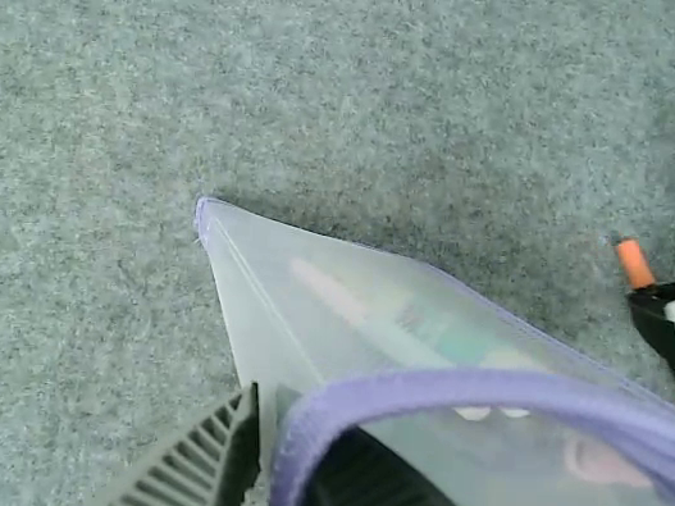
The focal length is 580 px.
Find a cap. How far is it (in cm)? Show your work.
Position in the image: (634, 263)
Edge pixels: (623, 238), (645, 288)
Size in the image = sqrt((645 - 623)**2 + (288 - 238)**2) = 55 px
True size ~ 3.0 cm
Distance from the camera = focal length * true size / size in the image = 580 * 3.0 / 55 = 31.6 cm
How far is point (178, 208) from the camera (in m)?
0.302
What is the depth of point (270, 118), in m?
0.313
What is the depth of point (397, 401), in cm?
11.1
